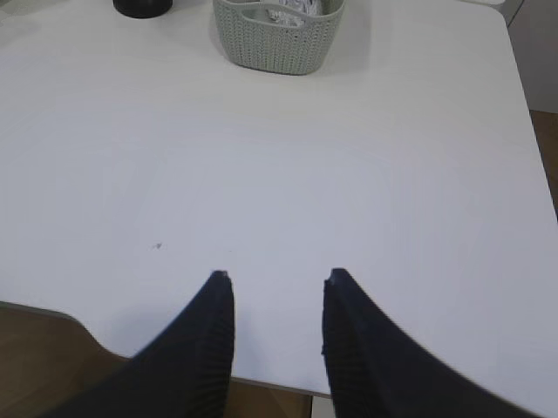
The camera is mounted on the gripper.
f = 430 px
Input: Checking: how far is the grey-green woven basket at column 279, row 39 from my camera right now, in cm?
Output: 47.7 centimeters
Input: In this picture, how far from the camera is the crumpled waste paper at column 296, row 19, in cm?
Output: 45.6 centimeters
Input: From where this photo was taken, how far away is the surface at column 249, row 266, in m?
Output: 0.383 meters
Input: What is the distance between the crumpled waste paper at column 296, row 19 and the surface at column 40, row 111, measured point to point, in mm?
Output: 291 millimeters
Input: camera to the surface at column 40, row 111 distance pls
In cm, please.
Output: 46.5 centimeters
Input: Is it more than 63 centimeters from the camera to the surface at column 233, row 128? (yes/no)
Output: no
